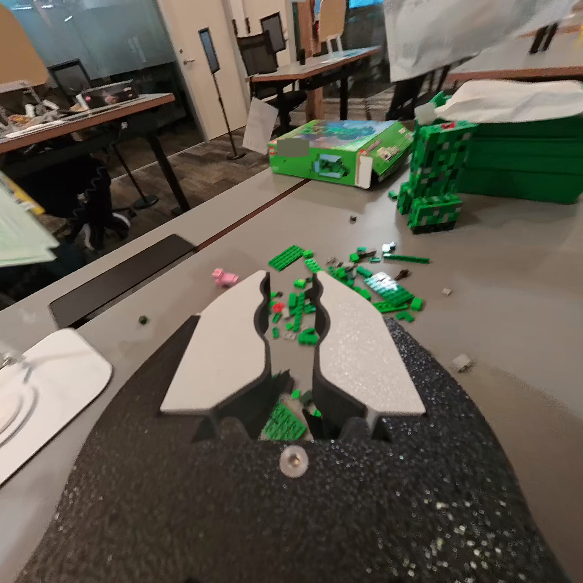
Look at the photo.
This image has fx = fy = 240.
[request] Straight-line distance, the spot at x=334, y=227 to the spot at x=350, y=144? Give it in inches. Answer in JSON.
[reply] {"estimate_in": 8.6}
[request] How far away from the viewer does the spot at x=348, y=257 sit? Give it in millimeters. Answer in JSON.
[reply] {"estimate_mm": 409}
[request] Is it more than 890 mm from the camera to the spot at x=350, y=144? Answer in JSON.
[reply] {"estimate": false}
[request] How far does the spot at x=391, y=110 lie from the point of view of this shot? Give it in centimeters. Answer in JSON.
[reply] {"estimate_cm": 183.1}
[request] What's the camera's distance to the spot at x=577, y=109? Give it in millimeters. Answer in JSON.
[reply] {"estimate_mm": 326}
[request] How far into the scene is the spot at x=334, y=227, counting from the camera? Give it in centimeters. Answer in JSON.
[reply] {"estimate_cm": 47.4}
